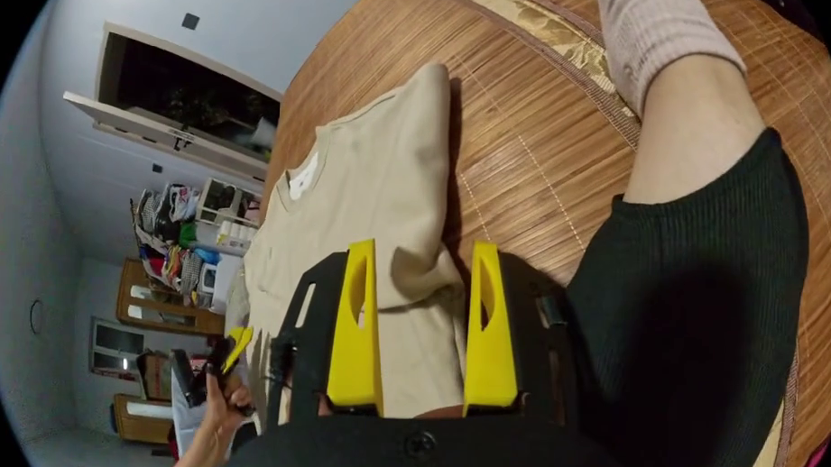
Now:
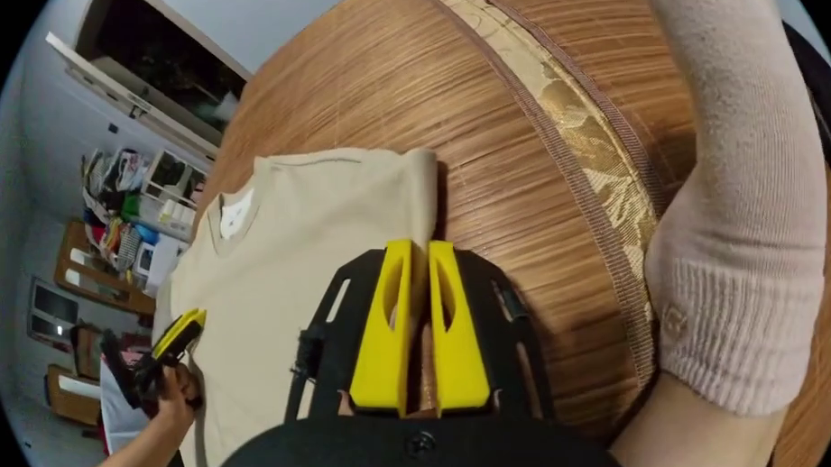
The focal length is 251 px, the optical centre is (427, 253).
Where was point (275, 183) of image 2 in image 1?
[337, 138]
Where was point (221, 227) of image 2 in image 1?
[290, 194]
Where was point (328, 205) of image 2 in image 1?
[386, 122]
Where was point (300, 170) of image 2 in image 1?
[356, 121]
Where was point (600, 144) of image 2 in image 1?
[561, 32]
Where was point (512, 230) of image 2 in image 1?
[514, 91]
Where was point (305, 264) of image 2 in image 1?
[373, 167]
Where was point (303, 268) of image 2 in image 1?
[372, 170]
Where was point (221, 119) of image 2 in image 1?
[259, 144]
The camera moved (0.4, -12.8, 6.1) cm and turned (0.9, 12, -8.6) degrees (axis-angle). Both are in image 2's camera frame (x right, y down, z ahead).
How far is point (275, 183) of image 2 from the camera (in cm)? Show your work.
Same point in image 1: (337, 138)
Lens distortion: too large to triangulate
Depth ≈ 30.9 cm
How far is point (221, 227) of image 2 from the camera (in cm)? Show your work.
Same point in image 1: (290, 194)
Lens distortion: too large to triangulate
Depth ≈ 38.1 cm
